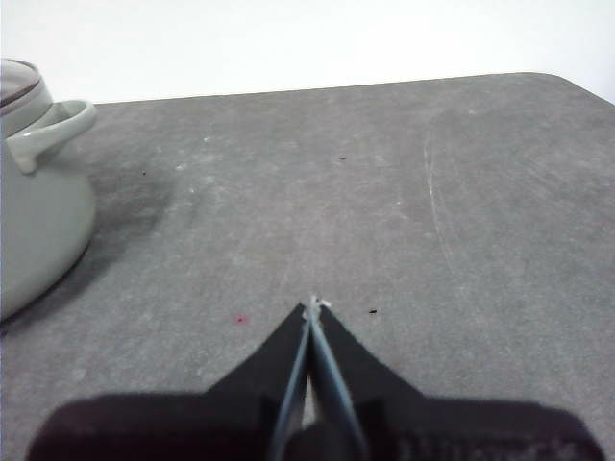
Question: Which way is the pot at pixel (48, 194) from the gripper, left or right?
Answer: left

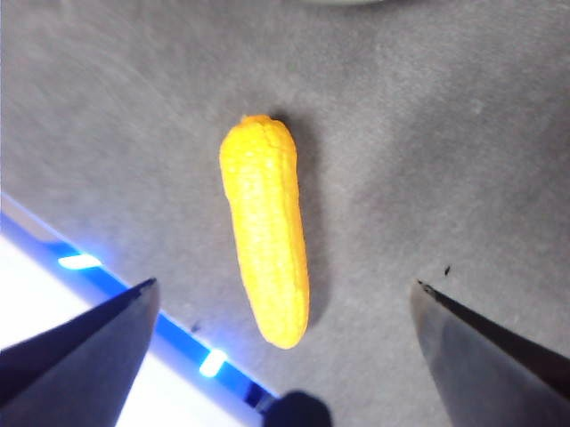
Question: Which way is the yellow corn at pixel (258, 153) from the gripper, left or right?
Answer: left

